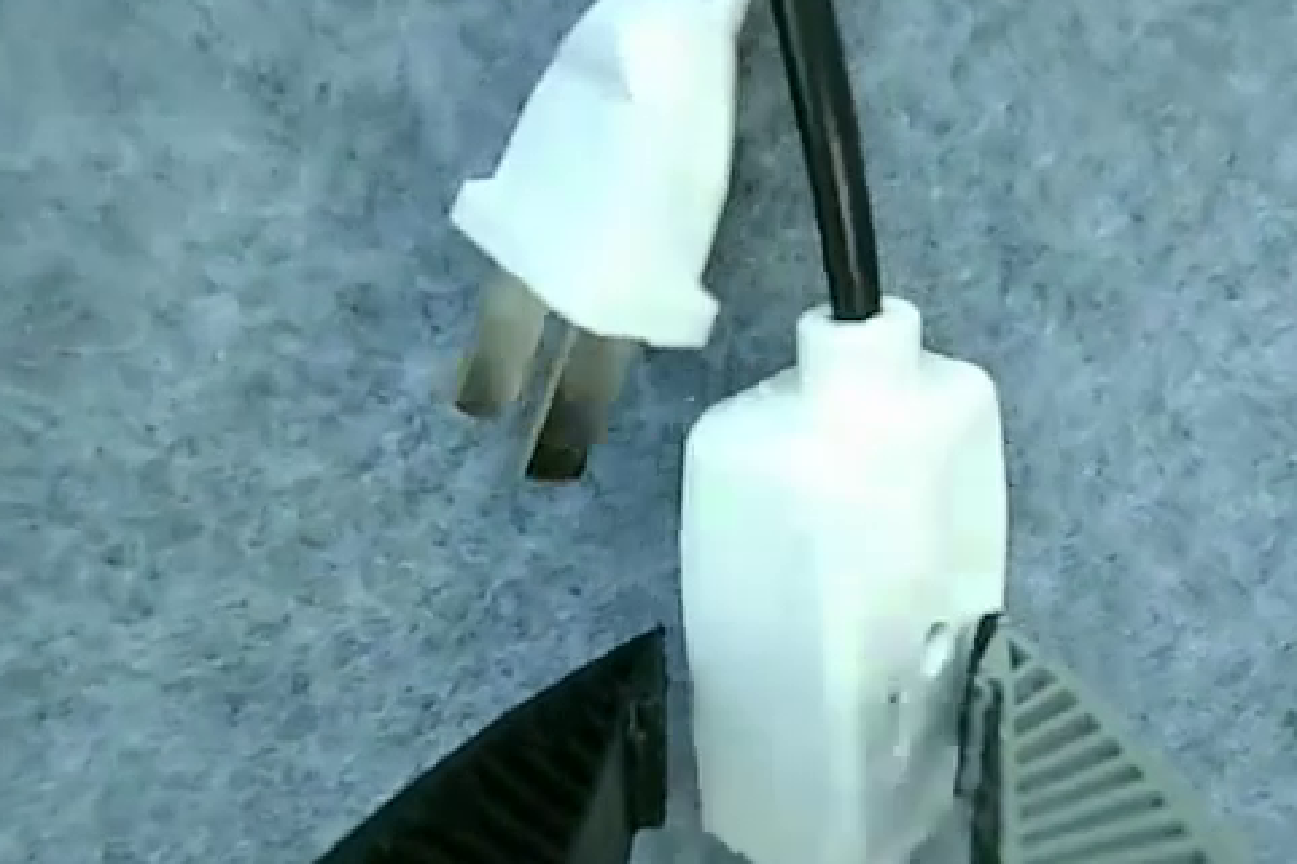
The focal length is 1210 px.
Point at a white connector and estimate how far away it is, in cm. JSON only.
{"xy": [848, 480], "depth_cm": 10.6}
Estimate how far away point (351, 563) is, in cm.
11.9
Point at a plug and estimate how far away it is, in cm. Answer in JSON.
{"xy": [596, 211], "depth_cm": 10.1}
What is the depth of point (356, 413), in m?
0.113
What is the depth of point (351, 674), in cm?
12.5
